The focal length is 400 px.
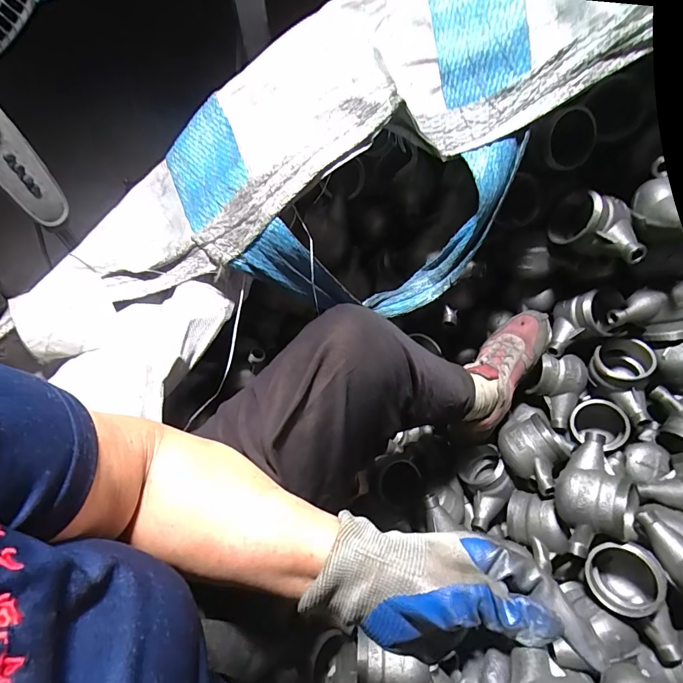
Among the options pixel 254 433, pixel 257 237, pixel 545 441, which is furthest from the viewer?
pixel 545 441

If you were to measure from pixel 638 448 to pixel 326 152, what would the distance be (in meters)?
0.63

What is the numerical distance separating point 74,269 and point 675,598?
2.757 feet

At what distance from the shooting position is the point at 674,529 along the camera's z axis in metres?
0.51

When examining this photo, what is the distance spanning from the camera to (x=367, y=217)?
65.2 centimetres

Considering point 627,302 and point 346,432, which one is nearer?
point 346,432

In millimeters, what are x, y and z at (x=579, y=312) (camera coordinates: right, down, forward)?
(368, -46, 611)

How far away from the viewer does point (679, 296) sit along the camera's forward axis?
544 mm

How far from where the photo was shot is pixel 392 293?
0.56 meters

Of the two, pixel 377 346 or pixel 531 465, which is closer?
pixel 377 346

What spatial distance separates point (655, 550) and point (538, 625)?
0.40m

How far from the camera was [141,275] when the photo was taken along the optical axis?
471mm

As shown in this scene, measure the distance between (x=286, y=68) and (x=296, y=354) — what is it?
295 mm

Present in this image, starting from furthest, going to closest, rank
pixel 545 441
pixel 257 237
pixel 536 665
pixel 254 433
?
pixel 545 441 > pixel 257 237 > pixel 254 433 > pixel 536 665

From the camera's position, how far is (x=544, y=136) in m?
0.53

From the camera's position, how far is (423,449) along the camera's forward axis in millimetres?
702

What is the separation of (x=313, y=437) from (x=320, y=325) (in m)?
0.10

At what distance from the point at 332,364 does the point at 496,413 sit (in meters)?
0.39

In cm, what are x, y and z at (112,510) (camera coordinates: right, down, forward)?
(-14.0, 10.3, 24.1)

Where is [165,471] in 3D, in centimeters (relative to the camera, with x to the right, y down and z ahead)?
(-12.5, 9.3, 28.1)

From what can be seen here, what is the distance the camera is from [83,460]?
0.707ft

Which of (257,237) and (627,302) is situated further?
(627,302)

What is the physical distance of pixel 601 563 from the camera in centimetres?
55.2
